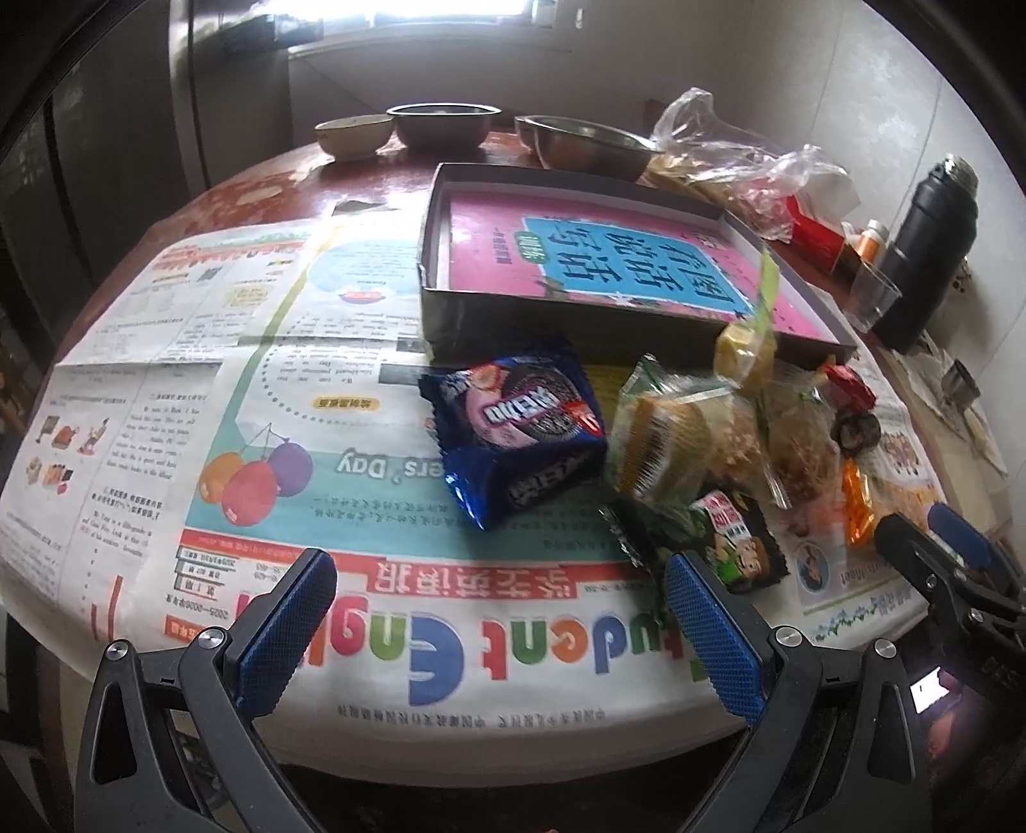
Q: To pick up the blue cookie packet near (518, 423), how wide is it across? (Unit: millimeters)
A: About 63 millimeters.
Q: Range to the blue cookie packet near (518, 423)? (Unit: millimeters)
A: About 136 millimeters.
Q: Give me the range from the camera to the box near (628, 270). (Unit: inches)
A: About 9.8 inches.
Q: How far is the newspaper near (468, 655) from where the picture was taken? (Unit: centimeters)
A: About 11.4 centimeters.
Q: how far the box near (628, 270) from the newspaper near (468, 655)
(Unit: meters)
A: About 0.251 meters.
